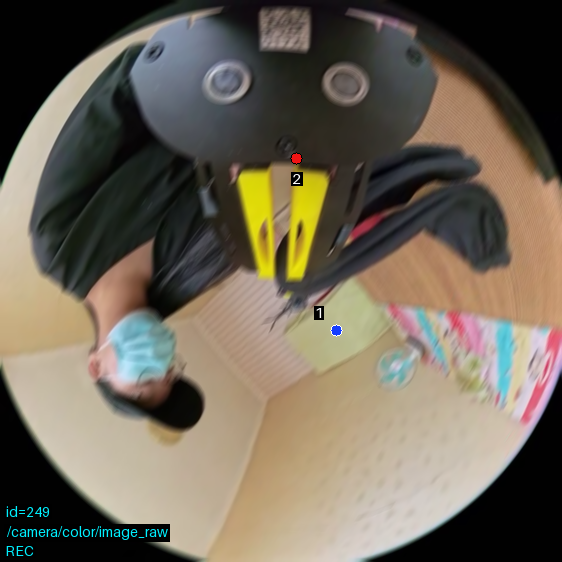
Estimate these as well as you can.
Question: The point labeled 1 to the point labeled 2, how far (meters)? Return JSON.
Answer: {"answer_m": 2.21}

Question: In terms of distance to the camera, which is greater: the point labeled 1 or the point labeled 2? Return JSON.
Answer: {"answer": "point labeled 1"}

